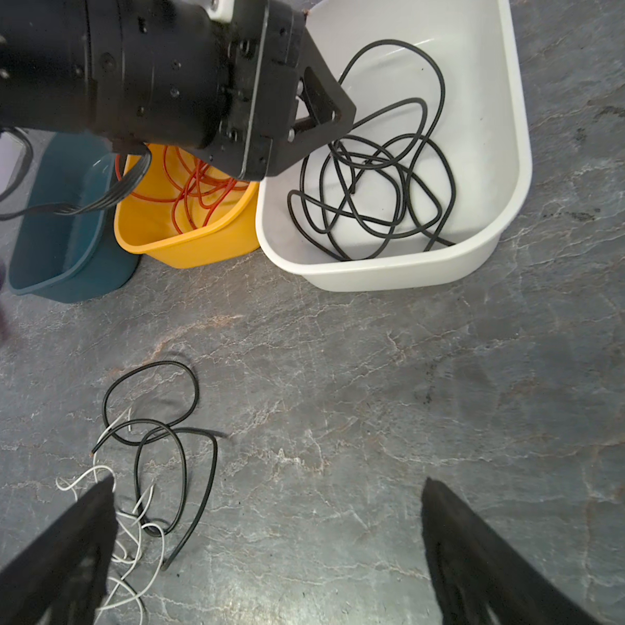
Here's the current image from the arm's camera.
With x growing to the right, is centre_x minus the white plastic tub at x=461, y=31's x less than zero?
Yes
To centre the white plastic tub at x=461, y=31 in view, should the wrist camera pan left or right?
Right
